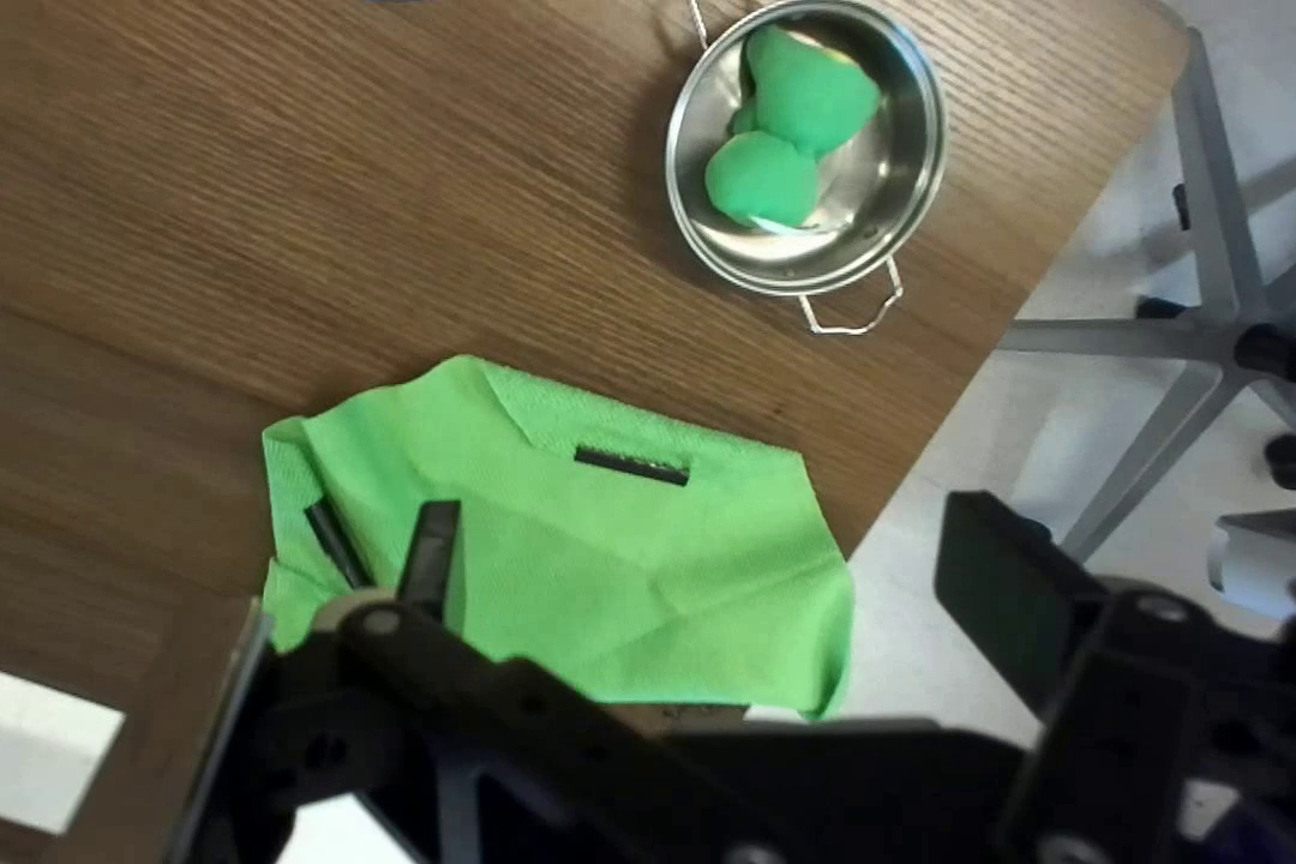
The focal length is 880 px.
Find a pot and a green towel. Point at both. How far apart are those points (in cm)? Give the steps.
Pot: pixel (875, 191), depth ~ 34.9 cm
Green towel: pixel (582, 552), depth ~ 39.5 cm
Gap in the image plane ~ 18.8 cm
Depth gap = 39.5 - 34.9 = 4.6 cm
Distance = sqrt(gap in the image plane**2 + depth gap**2) = sqrt(18.8**2 + 4.6**2) = 19.4 cm
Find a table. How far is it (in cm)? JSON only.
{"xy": [269, 240], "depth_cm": 34.7}
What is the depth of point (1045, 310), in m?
1.129
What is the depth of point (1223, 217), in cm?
94.6
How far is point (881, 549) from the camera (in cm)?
124.5
